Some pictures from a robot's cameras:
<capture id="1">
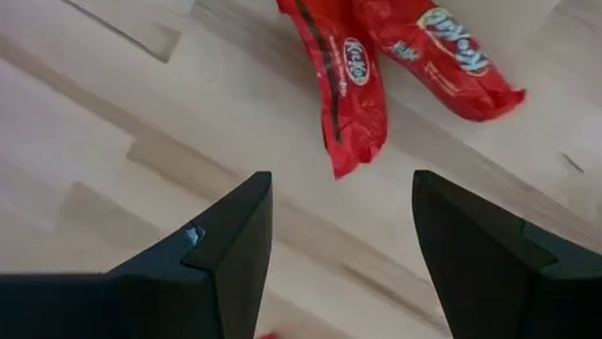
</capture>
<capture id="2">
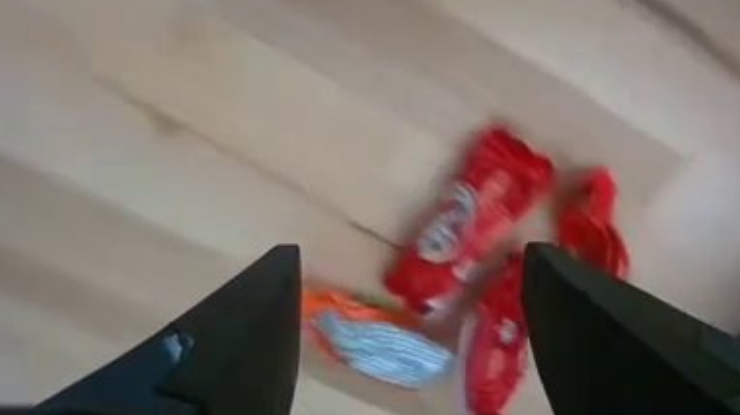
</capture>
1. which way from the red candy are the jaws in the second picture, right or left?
Left.
